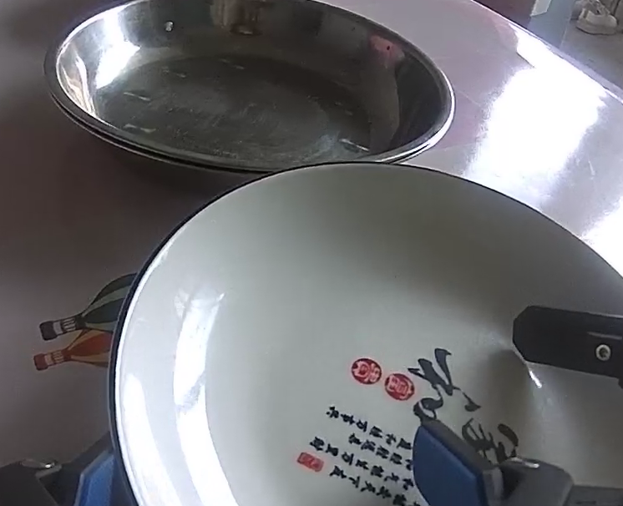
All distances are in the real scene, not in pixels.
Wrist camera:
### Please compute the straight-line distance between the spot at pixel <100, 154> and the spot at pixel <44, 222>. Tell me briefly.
roughly 5.2 centimeters

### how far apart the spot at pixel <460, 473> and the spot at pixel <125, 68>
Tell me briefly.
Around 28.0 centimeters.

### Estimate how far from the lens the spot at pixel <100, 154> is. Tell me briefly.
Roughly 27.6 centimeters from the viewpoint.

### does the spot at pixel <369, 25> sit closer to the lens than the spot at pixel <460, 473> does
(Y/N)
N

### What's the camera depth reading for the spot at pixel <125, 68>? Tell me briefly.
Close to 31.6 centimeters.

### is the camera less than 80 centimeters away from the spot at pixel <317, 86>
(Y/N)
Y

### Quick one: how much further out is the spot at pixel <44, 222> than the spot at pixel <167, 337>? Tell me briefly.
7.6 centimeters more distance.

